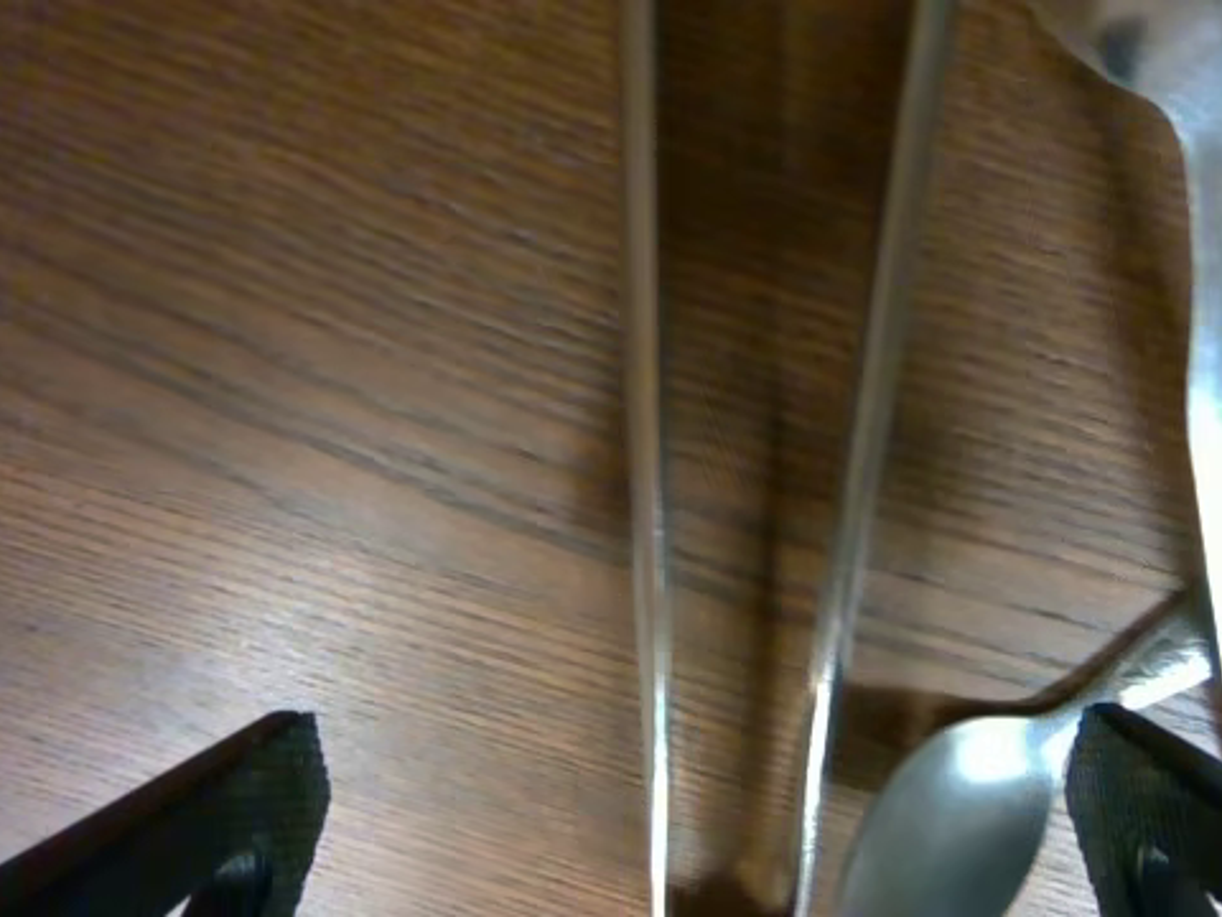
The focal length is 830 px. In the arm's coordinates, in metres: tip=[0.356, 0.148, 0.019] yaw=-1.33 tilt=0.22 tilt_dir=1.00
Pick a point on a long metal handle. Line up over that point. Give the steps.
Long metal handle: pixel (879, 345)
Where the gripper would land: (728, 628)
Gap right in the image: about 0.019 m
Gap up in the image: about 0.043 m
Image right, in the arm's axes = (cos(yaw), sin(yaw)) = (cos(-1.33), sin(-1.33)) = (0.238, -0.971)
Image up, in the arm's axes = (-sin(yaw), cos(yaw)) = (0.971, 0.238)
Move = gap right * image right + gap up * image up = 0.019 * (0.238, -0.971) + 0.043 * (0.971, 0.238) = (0.046, -0.008) m
Goal = tip + move = (0.356, 0.148) + (0.046, -0.008) = (0.402, 0.140) m
Length of the move = sqrt(0.046^2 + (-0.008)^2) = 0.047 m
Lined up before the move (within 0.02 m)? 0.047 >= 0.02, so no
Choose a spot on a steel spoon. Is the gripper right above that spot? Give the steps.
Steel spoon: pixel (945, 844)
Where the gripper would land: (728, 628)
Gap right in the image: about 0.035 m
Gap up in the image: about -0.034 m
Image right, in the arm's axes = (cos(yaw), sin(yaw)) = (cos(-1.33), sin(-1.33)) = (0.238, -0.971)
Image up, in the arm's axes = (-sin(yaw), cos(yaw)) = (0.971, 0.238)
Move = gap right * image right + gap up * image up = 0.035 * (0.238, -0.971) + (-0.034) * (0.971, 0.238) = (-0.025, -0.042) m
Goal = tip + move = (0.356, 0.148) + (-0.025, -0.042) = (0.331, 0.106) m
Length of the move = sqrt((-0.025)^2 + (-0.042)^2) = 0.049 m
Lined up (within 0.02 m)? 0.049 >= 0.02, so no
